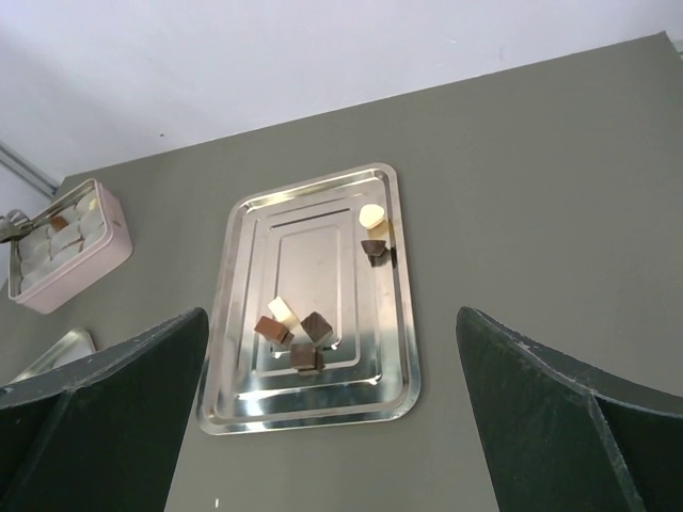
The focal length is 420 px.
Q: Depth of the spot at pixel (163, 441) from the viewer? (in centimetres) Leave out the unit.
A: 11
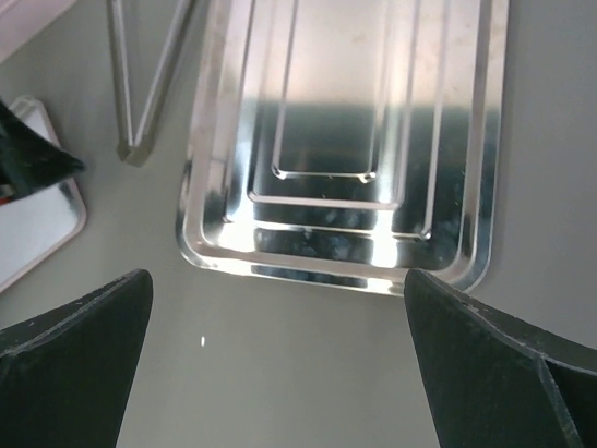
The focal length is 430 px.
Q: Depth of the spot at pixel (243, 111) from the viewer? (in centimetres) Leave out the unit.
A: 38
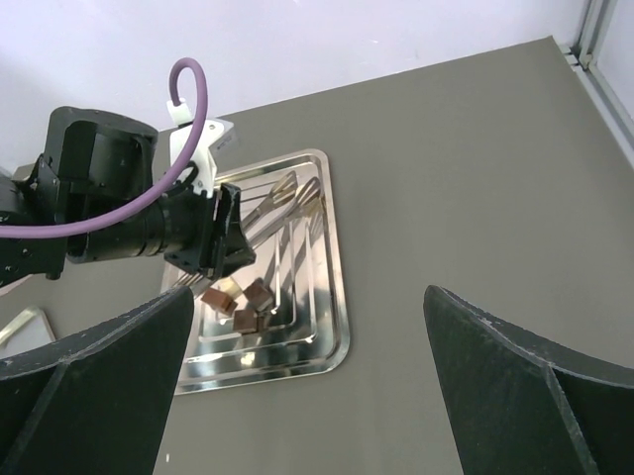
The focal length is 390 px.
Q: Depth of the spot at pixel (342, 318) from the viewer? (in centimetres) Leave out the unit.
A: 45
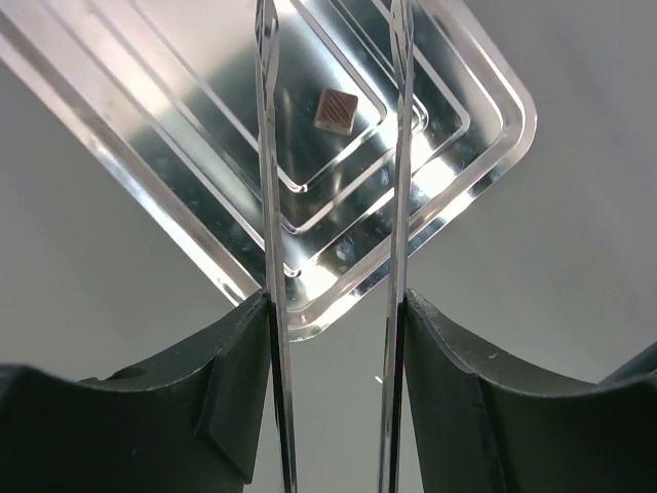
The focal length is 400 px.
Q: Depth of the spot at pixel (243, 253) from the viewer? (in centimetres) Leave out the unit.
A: 29
